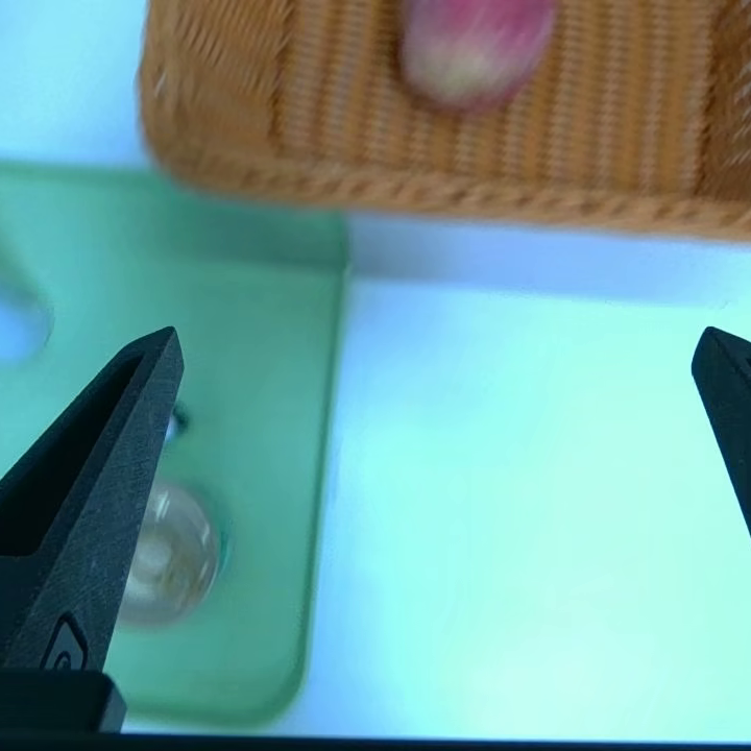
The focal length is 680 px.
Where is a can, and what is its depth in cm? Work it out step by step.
Pixel: (169, 559)
Endpoints: (159, 625), (194, 495)
Apparent size = √((194 - 159)² + (625 - 495)²) = 135 px
True size ≈ 5.8 cm
Depth = focal length · true size / apparent size = 680 · 5.8 / 135 = 29.2 cm
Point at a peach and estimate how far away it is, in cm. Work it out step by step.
Pixel: (476, 48)
Endpoints: (400, 55), (542, 55)
Apparent size = 542 - 400 = 142 px
True size ≈ 6.5 cm
Depth = focal length · true size / apparent size = 680 · 6.5 / 142 = 31.1 cm
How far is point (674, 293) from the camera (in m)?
0.348
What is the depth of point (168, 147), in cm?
26.9
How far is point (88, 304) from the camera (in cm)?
34.8
